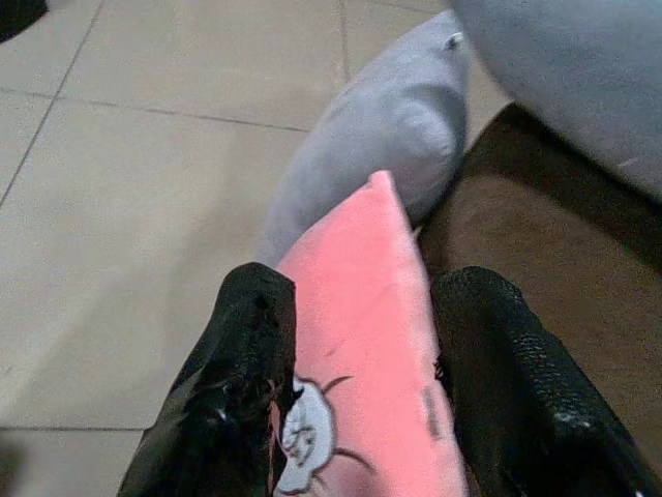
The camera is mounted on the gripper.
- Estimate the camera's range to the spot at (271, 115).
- 851 millimeters.
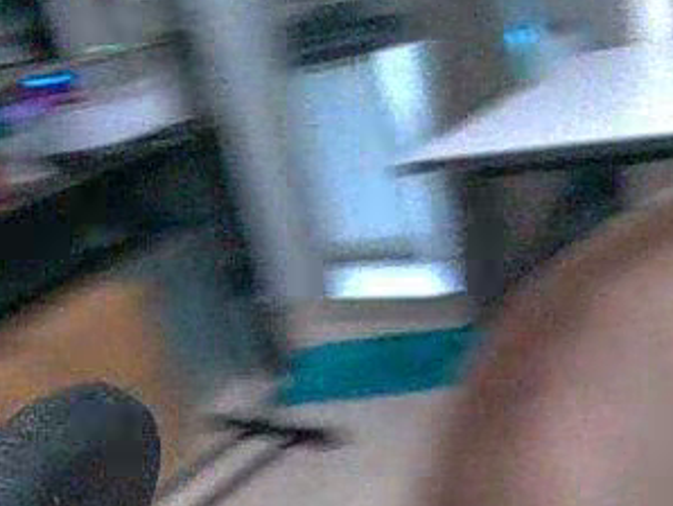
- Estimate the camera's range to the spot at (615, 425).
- 570 millimeters.
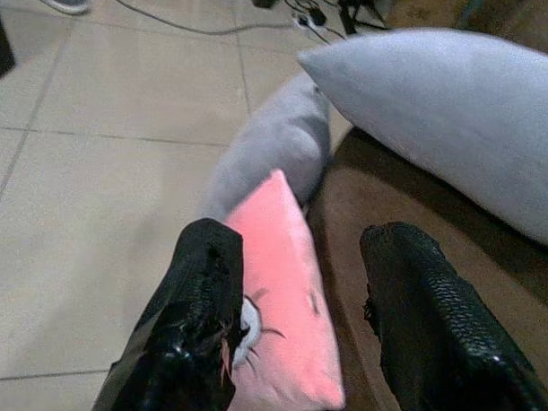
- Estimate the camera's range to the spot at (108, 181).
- 845 millimeters.
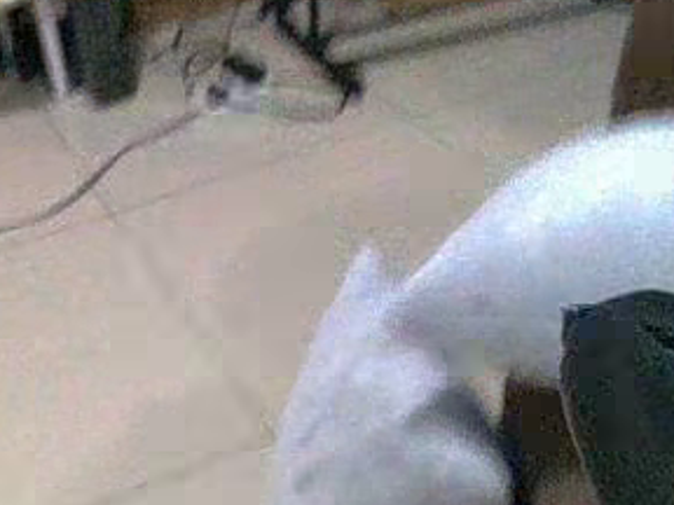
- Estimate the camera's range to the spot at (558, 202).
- 561 millimeters.
